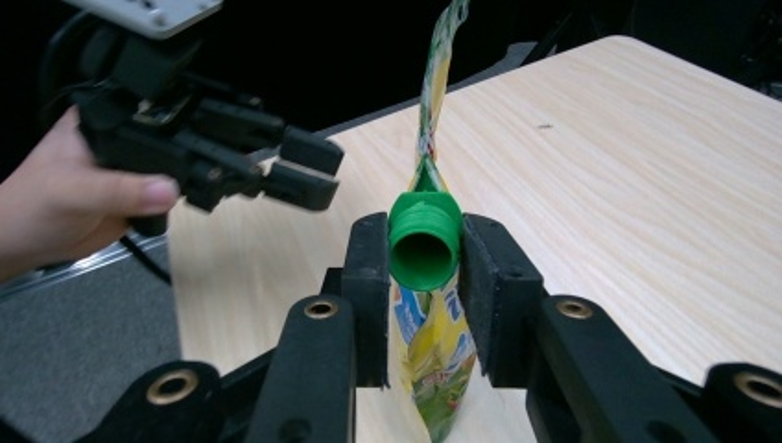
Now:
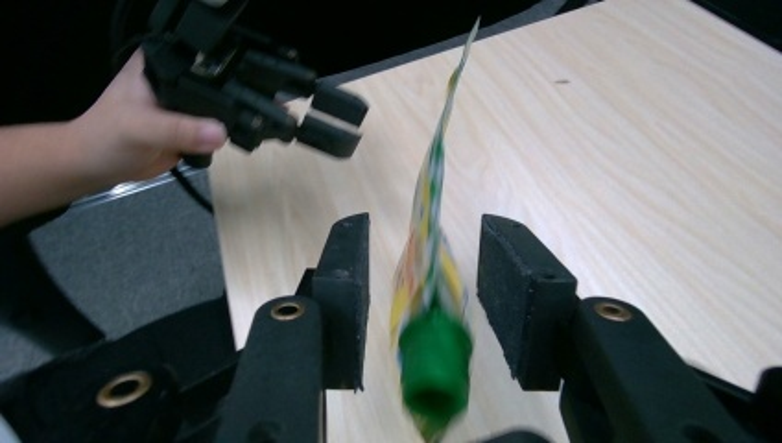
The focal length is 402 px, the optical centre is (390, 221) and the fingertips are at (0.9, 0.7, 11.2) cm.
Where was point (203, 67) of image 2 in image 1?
[149, 115]
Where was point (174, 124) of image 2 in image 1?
[113, 183]
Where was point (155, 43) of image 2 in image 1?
[90, 92]
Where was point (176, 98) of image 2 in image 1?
[115, 153]
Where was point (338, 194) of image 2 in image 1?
[315, 253]
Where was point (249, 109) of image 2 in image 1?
[205, 160]
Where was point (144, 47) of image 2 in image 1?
[78, 99]
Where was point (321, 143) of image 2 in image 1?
[292, 194]
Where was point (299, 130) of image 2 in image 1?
[266, 180]
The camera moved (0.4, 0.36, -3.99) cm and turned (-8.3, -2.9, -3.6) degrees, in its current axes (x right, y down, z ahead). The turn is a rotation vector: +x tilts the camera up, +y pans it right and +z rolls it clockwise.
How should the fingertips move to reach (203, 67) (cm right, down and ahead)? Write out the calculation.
Match in image 1: (149, 115)
Lens distortion: small
With the camera's turn undone = (149, 115) rotated by (8.3, 2.9, 3.6) degrees = (173, 39)
Shift in x = 173 - 203 = -30 px
Pixels from centre = 173 - 390 = -217 px
Depth = (focal length * move right - pixels from centre * move ahead) / shift = (402 * 0.4 - (-217) * (-3.99)) / (-30) = (160.8 - 865.83) / (-30) = -705.03 / (-30) = 23.5 cm
Right of the camera = (x - centre x) * depth / focal length = (203 - 390) * 23.5 / 402 = -10.9 cm
Down from the camera = (y - centre y) * depth / focal length = (67 - 221) * 23.5 / 402 = -9.0 cm
From the fingertips = (right, down, depth) - fingertips = (-10.9, -9.0, 23.5) - (0.9, 0.7, 11.2) = (-11.8, -9.7, 12.3) cm
If I closed now, would that point be between the fingertips? no
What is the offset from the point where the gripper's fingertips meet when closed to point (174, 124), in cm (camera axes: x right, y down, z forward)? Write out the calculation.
Match in image 1: (113, 183)
Lens distortion: small
With the camera's turn undone = (113, 183) rotated by (8.3, 2.9, 3.6) degrees = (140, 108)
Shift in x = 140 - 174 = -34 px
Pixels from centre = 140 - 390 = -250 px
Depth = (focal length * move right - pixels from centre * move ahead) / shift = (402 * 0.4 - (-250) * (-3.99)) / (-34) = (160.8 - 997.5) / (-34) = -836.7 / (-34) = 24.6 cm
Right of the camera = (x - centre x) * depth / focal length = (174 - 390) * 24.6 / 402 = -13.2 cm
Down from the camera = (y - centre y) * depth / focal length = (124 - 221) * 24.6 / 402 = -5.9 cm
From the fingertips = (right, down, depth) - fingertips = (-13.2, -5.9, 24.6) - (0.9, 0.7, 11.2) = (-14.1, -6.6, 13.4) cm
If I closed now, would that point be between the fingertips? no
